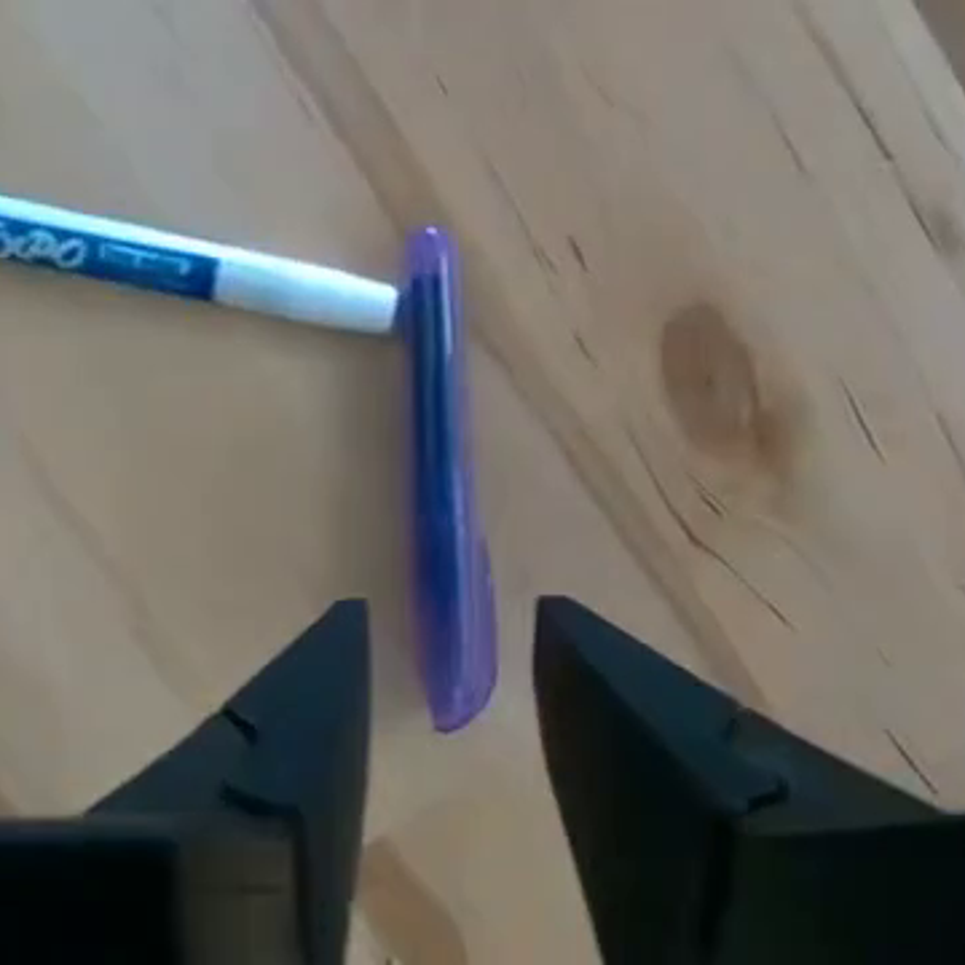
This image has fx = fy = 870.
Prompt: Along the line the hand is pointing, how far ahead of the fingertips does the purple marker at 438,470 lie?
Response: 50 millimetres from the fingertips.

